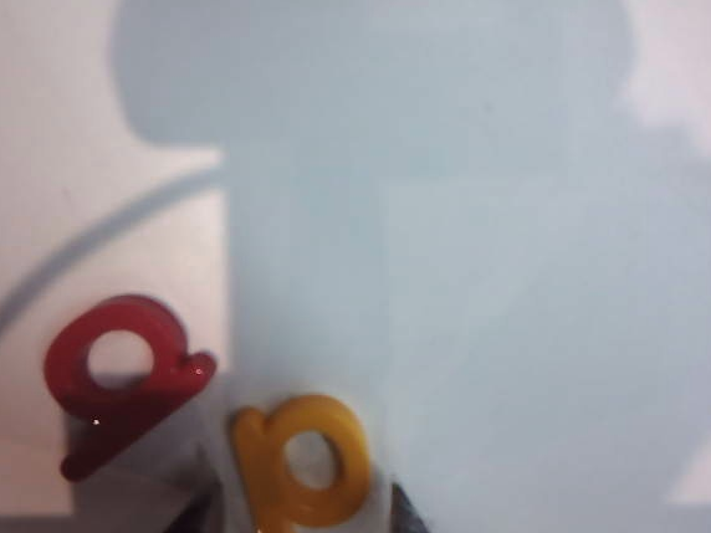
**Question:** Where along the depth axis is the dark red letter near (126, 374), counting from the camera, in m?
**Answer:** 0.099 m

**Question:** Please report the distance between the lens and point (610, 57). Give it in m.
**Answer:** 0.090 m

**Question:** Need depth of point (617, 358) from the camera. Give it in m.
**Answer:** 0.101 m

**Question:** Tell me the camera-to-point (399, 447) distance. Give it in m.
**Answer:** 0.104 m

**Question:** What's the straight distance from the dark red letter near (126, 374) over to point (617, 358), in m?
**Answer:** 0.087 m

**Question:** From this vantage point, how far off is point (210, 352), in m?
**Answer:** 0.099 m

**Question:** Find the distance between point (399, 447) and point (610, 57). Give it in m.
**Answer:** 0.075 m

